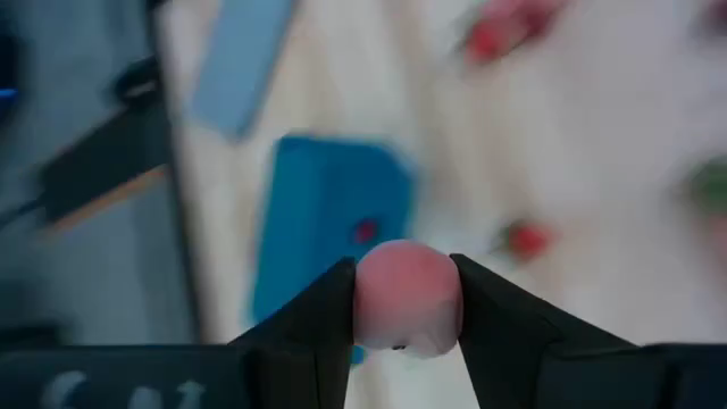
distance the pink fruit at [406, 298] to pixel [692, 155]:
27.4 centimeters.
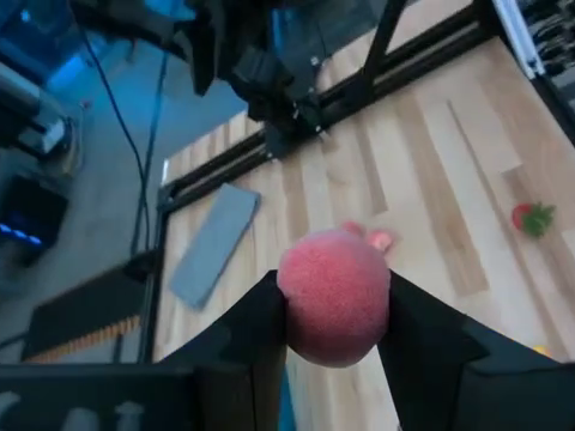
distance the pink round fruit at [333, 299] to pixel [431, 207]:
47.1 centimeters.
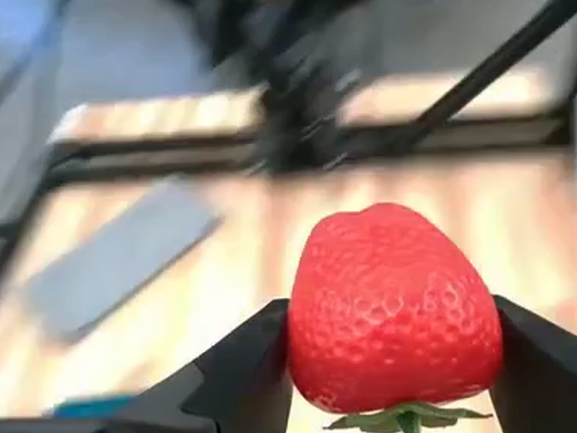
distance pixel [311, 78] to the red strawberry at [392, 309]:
53.4 centimeters.
